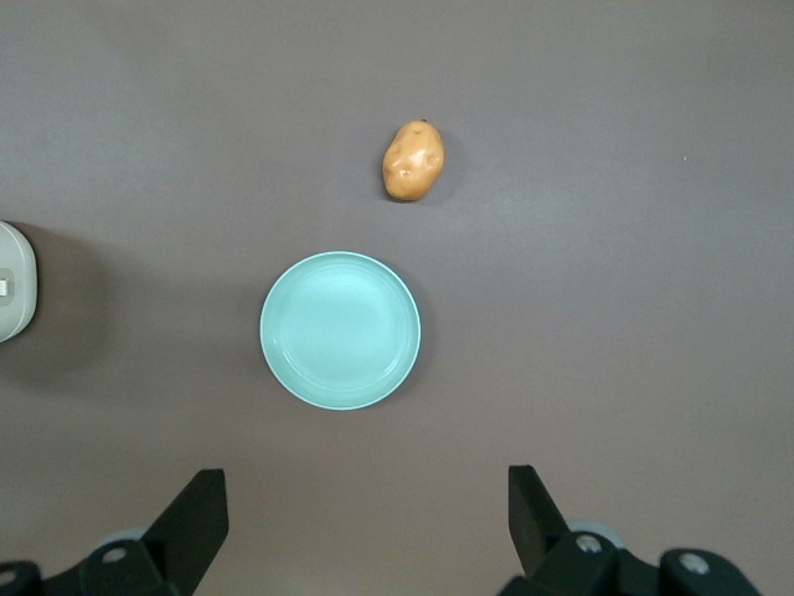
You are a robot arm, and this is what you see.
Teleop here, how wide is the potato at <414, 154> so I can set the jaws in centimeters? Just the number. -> 6.6
